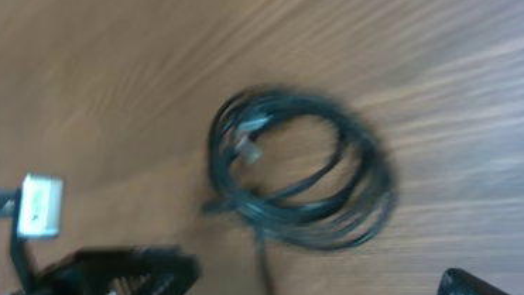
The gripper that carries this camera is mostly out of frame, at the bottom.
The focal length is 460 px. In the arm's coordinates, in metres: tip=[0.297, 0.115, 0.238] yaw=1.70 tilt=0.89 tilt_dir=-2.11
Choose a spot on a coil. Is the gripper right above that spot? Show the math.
Coil: pixel (301, 170)
Spot straight below the gripper: (507, 206)
Error right in the picture ≈ -0.147 m
Error up in the picture ≈ 0.017 m
Picture right, in the arm's axes = (cos(yaw), sin(yaw)) = (cos(1.70), sin(1.70)) = (-0.129, 0.992)
Picture up, in the arm's axes = (-sin(yaw), cos(yaw)) = (-0.992, -0.129)
Move = error right · picture right + error up · picture up = -0.147 · (-0.129, 0.992) + 0.017 · (-0.992, -0.129) = (0.002, -0.148) m
New position = tip + move = (0.297, 0.115) + (0.002, -0.148) = (0.299, -0.033) m
Distance to move = √(0.002² + (-0.148)²) = 0.148 m
Lined up (within 0.02 m)? 0.148 ≥ 0.02, so no
